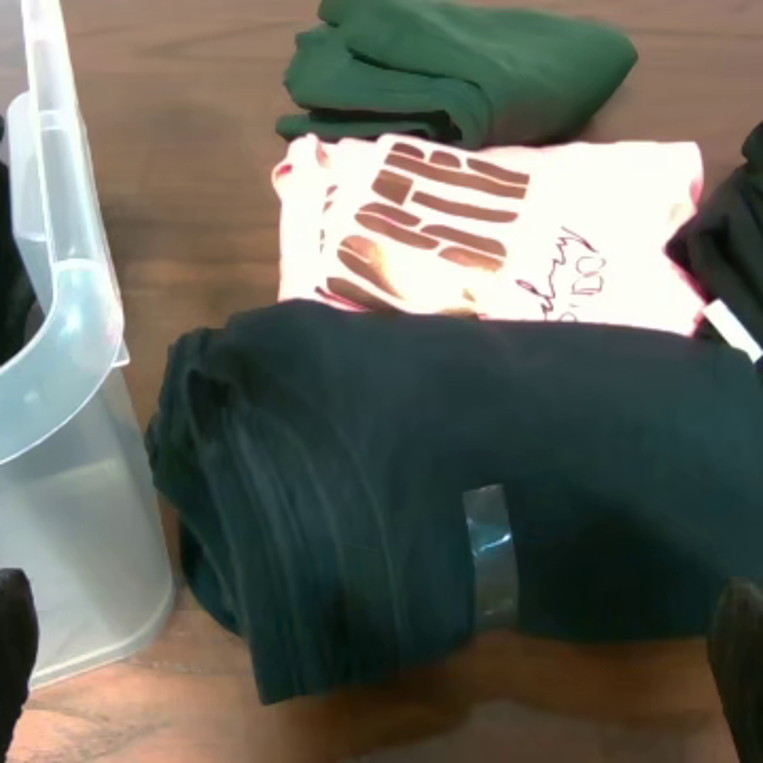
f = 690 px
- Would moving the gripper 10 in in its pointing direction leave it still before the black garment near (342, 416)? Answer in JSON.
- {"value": false}
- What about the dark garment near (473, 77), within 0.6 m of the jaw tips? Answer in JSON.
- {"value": true}
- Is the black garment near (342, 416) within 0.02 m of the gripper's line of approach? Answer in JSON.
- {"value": false}
